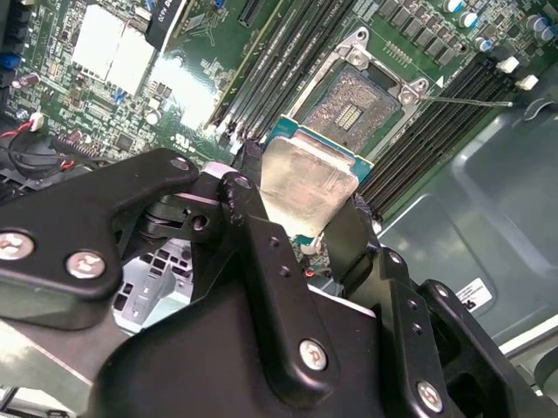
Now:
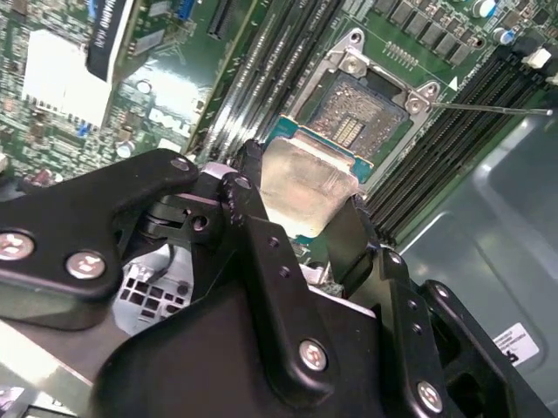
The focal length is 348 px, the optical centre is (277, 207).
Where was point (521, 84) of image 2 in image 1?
[495, 86]
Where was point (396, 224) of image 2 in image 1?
[384, 202]
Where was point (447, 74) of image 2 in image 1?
[435, 73]
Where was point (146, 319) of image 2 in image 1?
[154, 275]
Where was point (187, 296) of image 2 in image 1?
[191, 261]
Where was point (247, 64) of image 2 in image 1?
[268, 50]
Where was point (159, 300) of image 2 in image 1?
[166, 261]
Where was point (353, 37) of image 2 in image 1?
[359, 35]
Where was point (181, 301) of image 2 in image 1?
[185, 264]
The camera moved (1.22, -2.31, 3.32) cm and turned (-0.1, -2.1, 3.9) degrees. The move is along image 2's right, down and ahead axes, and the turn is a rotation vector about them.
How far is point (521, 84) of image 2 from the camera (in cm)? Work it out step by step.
Match in image 1: (495, 86)
Lens distortion: small
Without the rotation = (495, 86) rotated by (0.1, 2.1, -3.9) degrees = (504, 67)
Shift in x = 504 − 521 = -17 px
Pixels from centre = 504 − 277 = 227 px
Depth = (focal length × move right − pixels from centre × move ahead) / shift = (348 × 1.22 − 227 × 3.32) / (-17) = (424.56 − 753.64) / (-17) = -329.08 / (-17) = 19.4 cm
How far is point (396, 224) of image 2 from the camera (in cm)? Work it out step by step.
Match in image 1: (384, 202)
Lens distortion: small
Without the rotation = (384, 202) rotated by (0.1, 2.1, -3.9) degrees = (398, 194)
Shift in y = 194 − 224 = -30 px
Pixels from centre = 194 − 207 = -13 px
Depth = (focal length × move down − pixels from centre × move ahead) / shift = (348 × (-2.31) − (-13) × 3.32) / (-30) = (-803.88 − (-43.16)) / (-30) = -760.72 / (-30) = 25.4 cm
